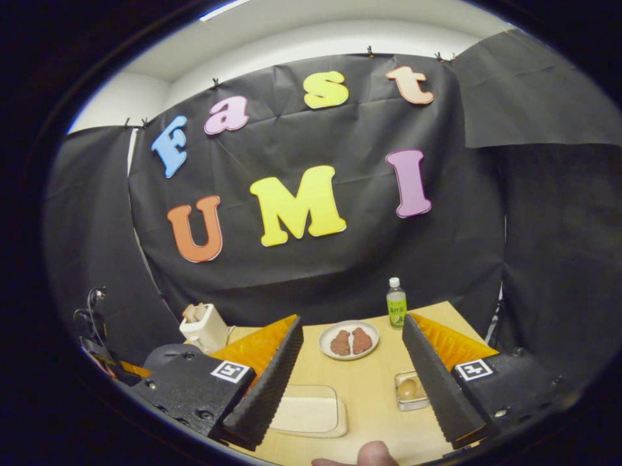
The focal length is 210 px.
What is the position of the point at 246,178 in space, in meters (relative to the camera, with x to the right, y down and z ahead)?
(-0.283, -0.262, 0.841)

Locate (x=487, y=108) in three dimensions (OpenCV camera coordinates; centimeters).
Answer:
(68.3, -61.0, 46.5)

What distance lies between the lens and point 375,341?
548mm

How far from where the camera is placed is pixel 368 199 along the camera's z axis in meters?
0.797

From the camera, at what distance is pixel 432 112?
2.264 feet

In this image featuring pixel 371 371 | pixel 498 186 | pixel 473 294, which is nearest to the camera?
pixel 371 371

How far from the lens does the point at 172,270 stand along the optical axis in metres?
0.890

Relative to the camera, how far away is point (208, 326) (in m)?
0.616

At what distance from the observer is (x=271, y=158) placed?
2.695ft

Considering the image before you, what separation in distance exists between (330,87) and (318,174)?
0.515 metres

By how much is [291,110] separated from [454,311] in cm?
113.8

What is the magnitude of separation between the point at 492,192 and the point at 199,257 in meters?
1.402

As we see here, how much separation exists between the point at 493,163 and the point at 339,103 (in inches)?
30.94

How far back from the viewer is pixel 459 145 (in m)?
0.690

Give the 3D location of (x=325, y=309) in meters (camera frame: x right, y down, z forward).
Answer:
(0.055, 0.387, 0.874)

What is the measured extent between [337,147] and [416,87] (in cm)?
59.5

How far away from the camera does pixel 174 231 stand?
34.07 inches

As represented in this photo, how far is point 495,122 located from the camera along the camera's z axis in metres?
0.454

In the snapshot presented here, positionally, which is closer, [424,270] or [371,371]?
[371,371]

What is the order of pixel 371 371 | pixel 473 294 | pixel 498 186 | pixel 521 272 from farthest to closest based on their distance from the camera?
pixel 473 294
pixel 498 186
pixel 521 272
pixel 371 371

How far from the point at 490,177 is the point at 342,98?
80.3 cm

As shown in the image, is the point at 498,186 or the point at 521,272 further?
the point at 498,186
